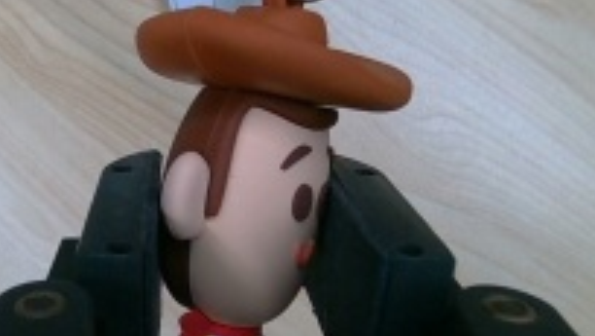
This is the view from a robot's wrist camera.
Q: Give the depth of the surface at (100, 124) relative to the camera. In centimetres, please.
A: 28.1 cm.
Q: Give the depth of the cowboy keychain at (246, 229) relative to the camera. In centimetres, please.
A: 9.3 cm.
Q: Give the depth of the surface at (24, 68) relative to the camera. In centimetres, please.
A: 27.5 cm.
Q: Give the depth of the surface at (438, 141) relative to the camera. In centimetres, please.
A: 30.8 cm.
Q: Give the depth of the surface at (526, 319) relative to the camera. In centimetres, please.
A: 7.7 cm.
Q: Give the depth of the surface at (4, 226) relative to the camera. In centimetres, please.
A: 27.2 cm.
